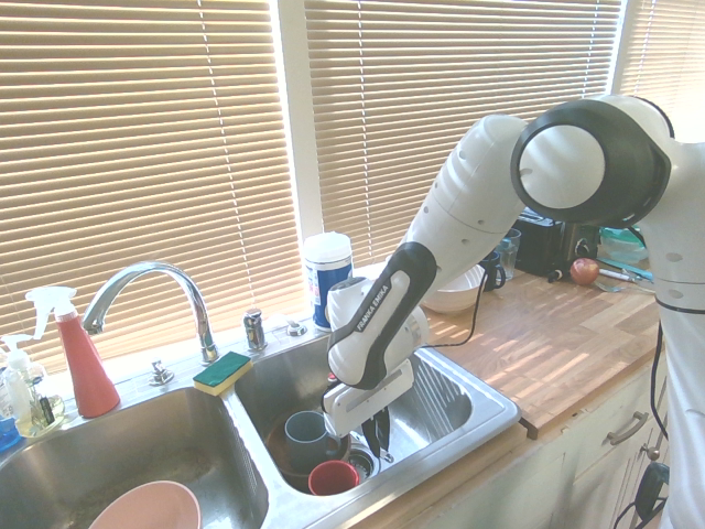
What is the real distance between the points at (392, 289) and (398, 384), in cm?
33.9
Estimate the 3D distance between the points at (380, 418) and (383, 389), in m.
0.057
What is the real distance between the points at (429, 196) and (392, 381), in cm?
40.8
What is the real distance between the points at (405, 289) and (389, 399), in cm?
35.0
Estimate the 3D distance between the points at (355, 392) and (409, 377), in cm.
13.6
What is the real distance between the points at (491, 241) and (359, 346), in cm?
22.3
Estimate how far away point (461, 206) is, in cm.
50.3
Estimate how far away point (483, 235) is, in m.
0.514
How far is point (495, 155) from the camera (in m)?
0.467
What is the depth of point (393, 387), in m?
0.820
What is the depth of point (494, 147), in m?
0.466
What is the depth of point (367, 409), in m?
0.780
